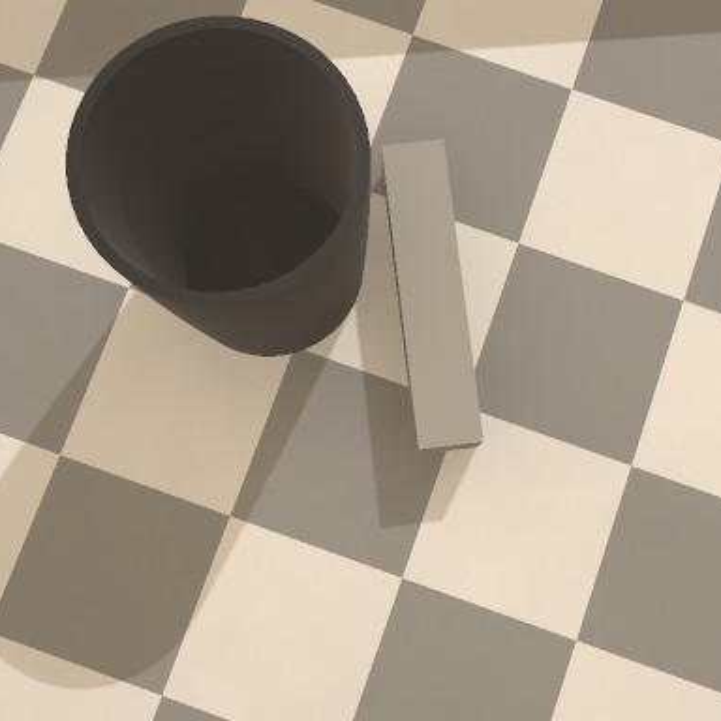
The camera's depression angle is 81°.
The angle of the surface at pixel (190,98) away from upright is 2°.
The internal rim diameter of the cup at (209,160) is 6 centimetres.
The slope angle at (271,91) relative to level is 88°.
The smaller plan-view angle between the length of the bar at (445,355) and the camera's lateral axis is 84°.
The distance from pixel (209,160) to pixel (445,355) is 9 centimetres.
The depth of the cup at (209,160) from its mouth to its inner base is 9 centimetres.
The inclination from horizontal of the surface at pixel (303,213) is 0°.
